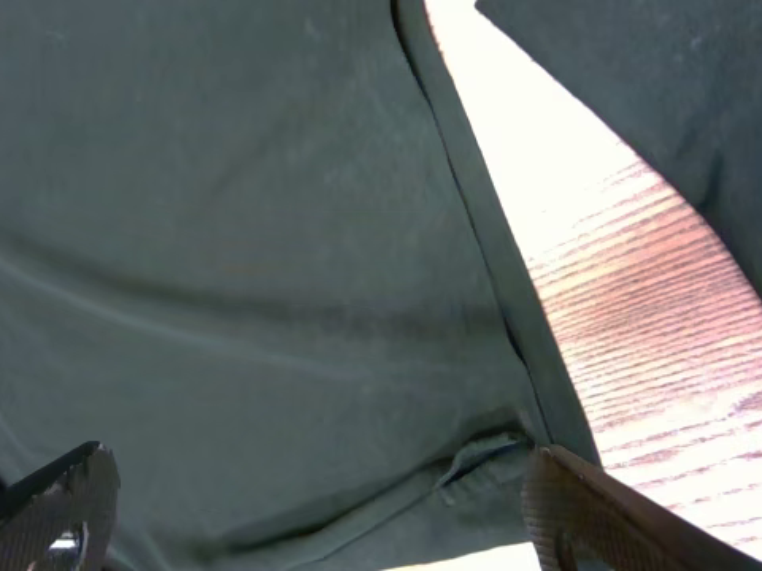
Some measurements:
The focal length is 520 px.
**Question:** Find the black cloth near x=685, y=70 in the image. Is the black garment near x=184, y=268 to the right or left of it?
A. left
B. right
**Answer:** A.

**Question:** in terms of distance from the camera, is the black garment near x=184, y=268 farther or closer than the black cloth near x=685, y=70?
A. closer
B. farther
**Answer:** B.

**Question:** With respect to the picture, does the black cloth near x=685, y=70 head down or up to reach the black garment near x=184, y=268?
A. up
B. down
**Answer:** B.

